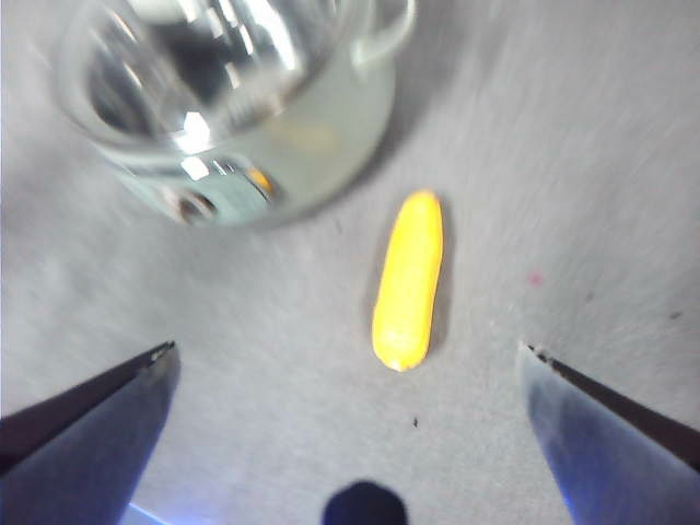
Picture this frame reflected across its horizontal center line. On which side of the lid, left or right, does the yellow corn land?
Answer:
right
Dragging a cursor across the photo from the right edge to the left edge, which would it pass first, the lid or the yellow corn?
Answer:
the yellow corn
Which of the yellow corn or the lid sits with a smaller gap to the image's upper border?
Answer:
the lid
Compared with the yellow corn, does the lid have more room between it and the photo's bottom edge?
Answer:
yes
